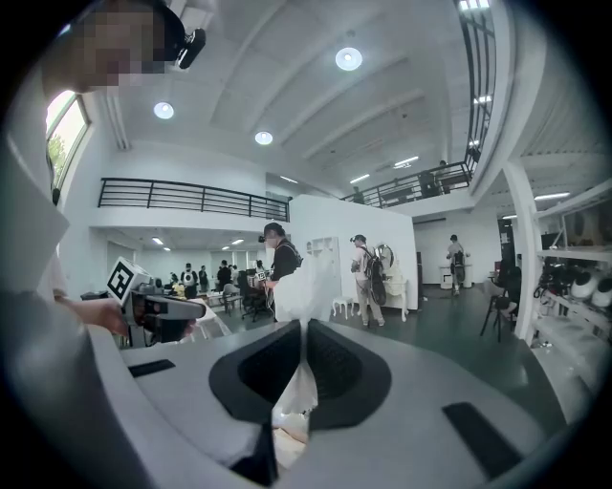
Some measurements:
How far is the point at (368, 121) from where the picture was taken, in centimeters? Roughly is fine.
383 centimeters
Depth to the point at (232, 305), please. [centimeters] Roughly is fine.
376 centimeters
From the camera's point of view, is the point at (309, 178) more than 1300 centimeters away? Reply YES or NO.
NO
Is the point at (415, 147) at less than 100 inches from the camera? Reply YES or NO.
NO
